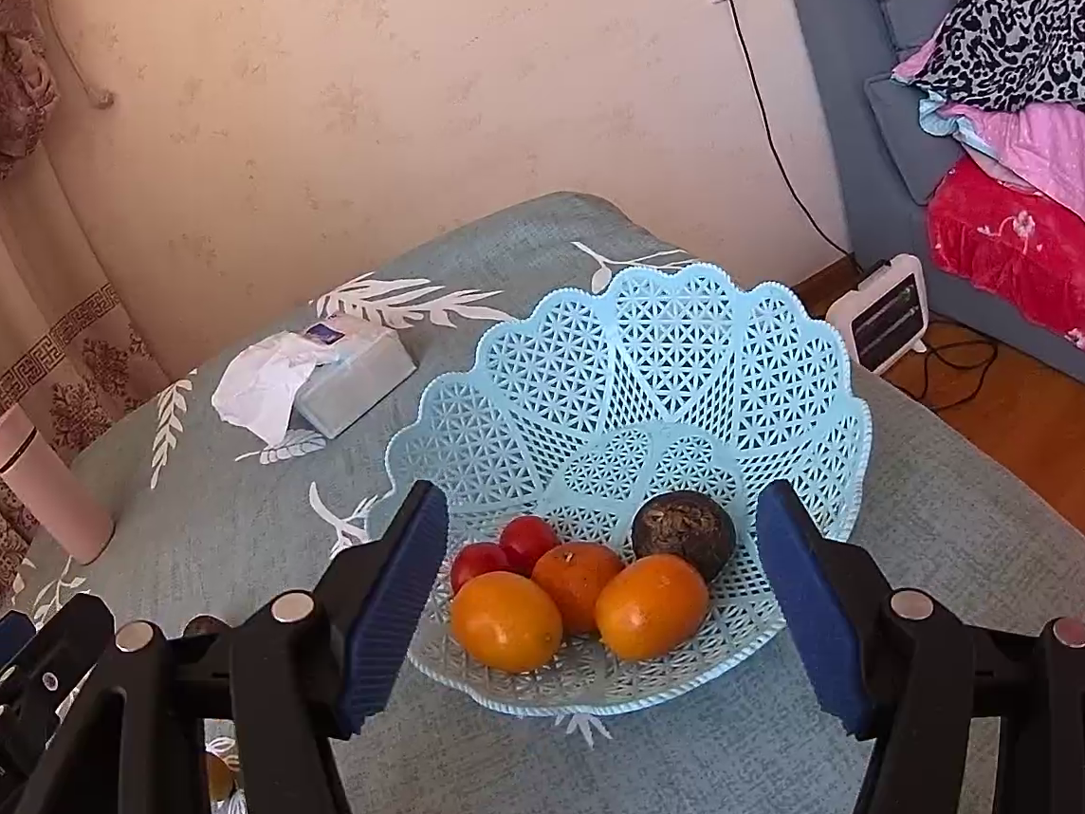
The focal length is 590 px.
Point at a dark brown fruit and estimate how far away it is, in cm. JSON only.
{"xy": [685, 534], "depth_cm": 21.4}
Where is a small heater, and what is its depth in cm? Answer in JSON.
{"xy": [879, 311], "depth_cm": 120.6}
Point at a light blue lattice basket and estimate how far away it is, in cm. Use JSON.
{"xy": [652, 368], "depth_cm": 30.3}
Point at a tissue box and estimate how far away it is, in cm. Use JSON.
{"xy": [339, 373], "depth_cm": 39.9}
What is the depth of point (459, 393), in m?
0.303
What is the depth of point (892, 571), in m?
0.186
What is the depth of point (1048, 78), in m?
0.786
